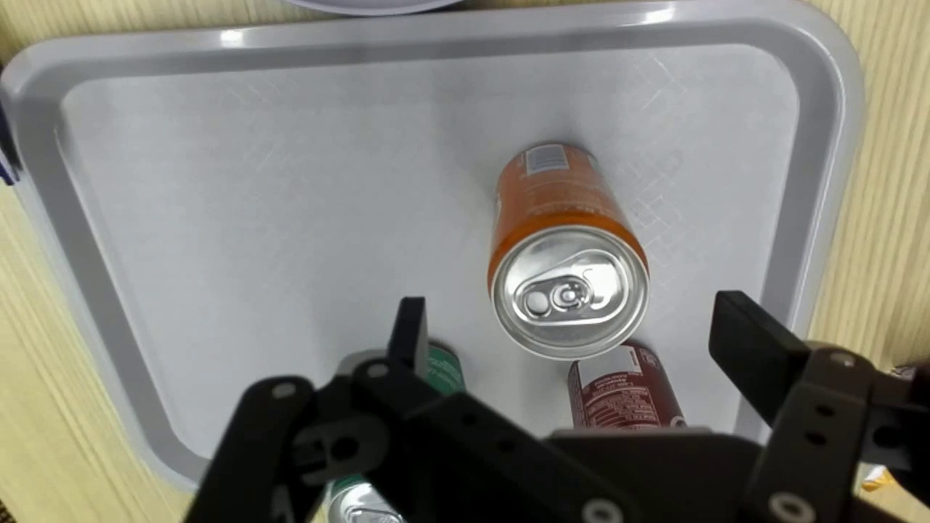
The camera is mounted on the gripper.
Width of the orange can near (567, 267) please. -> About 2.1 inches.
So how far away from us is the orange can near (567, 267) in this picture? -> About 7.0 inches.
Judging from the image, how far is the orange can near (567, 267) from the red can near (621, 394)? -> About 4.7 inches.
